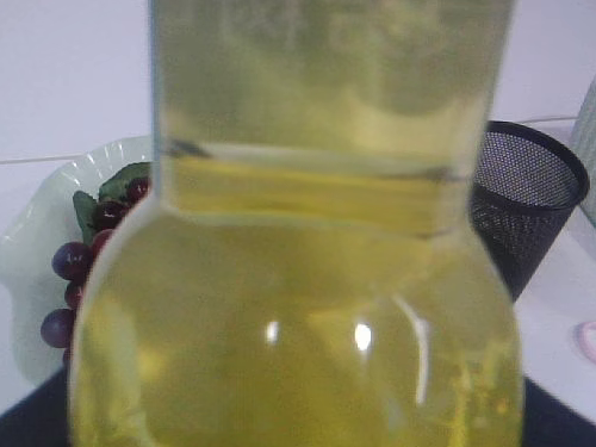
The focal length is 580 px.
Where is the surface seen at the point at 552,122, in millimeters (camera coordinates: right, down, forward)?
(245, -98, 575)

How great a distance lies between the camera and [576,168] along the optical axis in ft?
1.191

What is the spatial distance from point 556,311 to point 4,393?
1.133ft

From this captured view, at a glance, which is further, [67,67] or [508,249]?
[67,67]

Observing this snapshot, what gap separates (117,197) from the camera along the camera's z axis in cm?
35.3

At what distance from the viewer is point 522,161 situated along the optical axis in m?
0.387

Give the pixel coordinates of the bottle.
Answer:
(298, 279)

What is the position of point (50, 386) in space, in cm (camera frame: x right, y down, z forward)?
(-3.6, 2.4, 8.6)

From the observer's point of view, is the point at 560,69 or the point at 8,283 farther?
the point at 560,69

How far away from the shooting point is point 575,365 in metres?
0.382

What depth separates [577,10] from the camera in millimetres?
777

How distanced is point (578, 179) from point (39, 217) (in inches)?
12.54

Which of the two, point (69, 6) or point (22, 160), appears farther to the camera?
point (69, 6)

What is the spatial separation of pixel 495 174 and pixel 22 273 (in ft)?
0.970

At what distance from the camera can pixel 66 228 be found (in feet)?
1.123

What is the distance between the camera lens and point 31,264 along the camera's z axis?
319 mm

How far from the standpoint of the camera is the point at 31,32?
1.848 ft

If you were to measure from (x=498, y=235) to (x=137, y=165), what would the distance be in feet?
0.732
